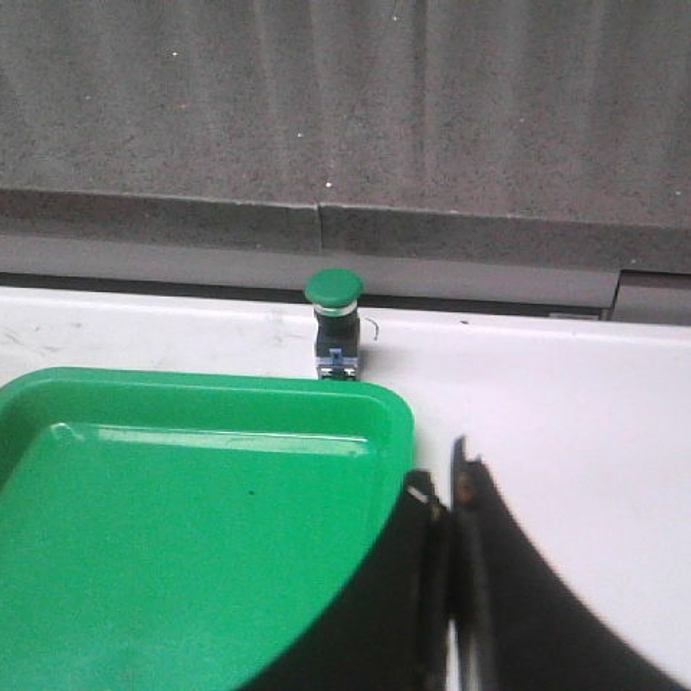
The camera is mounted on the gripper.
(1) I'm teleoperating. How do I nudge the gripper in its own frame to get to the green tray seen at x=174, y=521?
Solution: Shift 15.3cm to the left, 17.4cm down and 24.3cm forward.
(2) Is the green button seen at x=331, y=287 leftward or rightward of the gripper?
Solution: Left, that's it.
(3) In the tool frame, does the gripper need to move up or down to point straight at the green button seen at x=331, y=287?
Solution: Move the gripper down.
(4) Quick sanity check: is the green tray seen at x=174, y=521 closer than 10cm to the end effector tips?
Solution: No.
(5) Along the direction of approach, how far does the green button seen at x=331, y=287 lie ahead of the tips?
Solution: Roughly 34.3cm.
